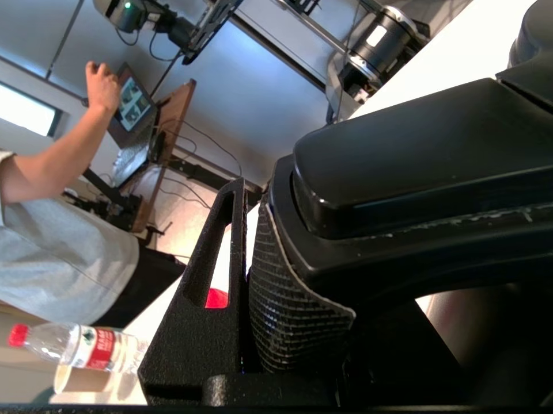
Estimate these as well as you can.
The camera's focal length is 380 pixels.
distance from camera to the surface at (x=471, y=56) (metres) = 0.36
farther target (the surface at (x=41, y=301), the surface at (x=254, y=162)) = surface at (x=254, y=162)
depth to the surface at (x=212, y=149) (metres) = 1.91
